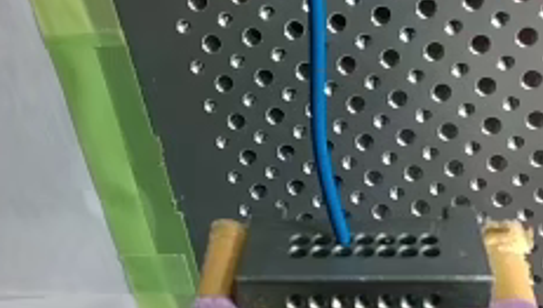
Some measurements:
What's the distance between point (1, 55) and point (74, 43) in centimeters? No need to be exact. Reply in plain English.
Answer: The distance is about 4 cm.
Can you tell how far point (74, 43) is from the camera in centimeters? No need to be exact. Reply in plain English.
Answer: Depth: 35 cm.
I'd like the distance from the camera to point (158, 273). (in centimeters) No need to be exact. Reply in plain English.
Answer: It's roughly 41 cm from the lens.
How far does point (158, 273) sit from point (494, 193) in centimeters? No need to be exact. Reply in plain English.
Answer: It's about 19 cm.
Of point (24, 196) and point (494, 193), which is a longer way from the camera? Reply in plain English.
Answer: Point (24, 196), I'd say.
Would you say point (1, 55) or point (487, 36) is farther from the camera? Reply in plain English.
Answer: Point (1, 55) lies farther out.
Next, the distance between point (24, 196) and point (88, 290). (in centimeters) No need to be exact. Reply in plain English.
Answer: Looks like 7 cm.
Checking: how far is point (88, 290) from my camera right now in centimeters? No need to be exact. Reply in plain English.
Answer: I'd estimate 43 cm.
